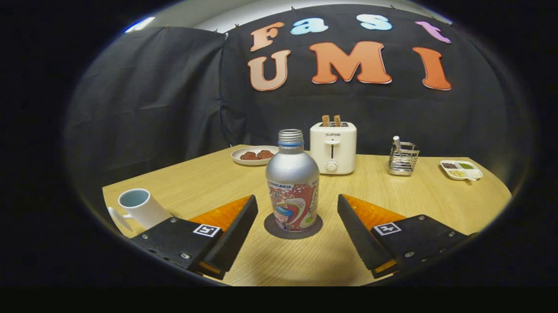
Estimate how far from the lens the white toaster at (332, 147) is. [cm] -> about 42cm
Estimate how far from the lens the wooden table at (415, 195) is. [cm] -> about 27cm
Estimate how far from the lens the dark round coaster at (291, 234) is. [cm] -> about 21cm
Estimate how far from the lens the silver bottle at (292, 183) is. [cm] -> about 19cm
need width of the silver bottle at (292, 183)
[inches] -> about 3in
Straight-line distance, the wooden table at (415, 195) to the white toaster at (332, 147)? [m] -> about 0.27m
